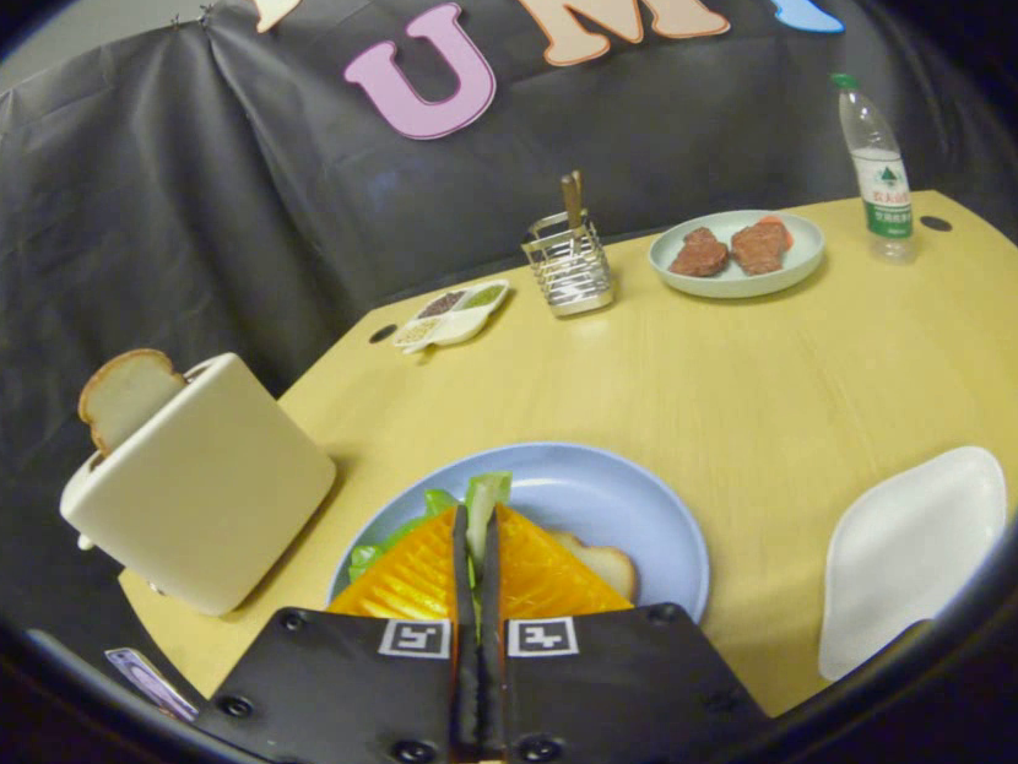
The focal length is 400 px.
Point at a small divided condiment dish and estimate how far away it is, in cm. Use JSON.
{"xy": [451, 318], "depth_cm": 54.9}
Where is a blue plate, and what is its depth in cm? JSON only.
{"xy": [634, 502], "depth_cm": 18.6}
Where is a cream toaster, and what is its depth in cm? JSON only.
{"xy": [210, 489], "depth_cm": 23.0}
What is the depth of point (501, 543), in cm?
11.3
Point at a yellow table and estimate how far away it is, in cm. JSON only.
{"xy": [768, 377], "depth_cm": 23.0}
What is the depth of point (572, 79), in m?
0.516
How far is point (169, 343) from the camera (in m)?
0.672
